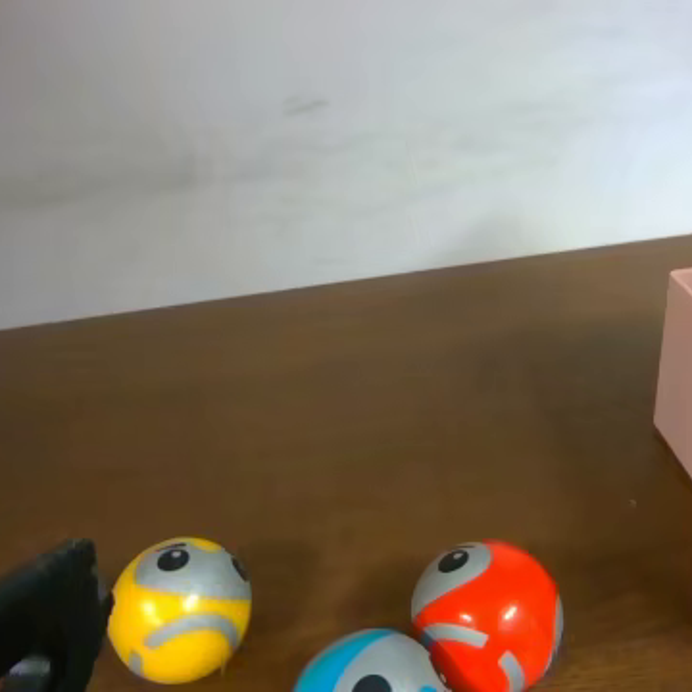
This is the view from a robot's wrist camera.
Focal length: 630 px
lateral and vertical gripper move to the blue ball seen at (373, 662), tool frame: left 0.4 inches, then down 4.3 inches
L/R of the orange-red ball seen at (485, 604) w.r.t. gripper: right
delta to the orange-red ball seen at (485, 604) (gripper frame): right 1.1 inches, then down 4.3 inches, then forward 3.6 inches
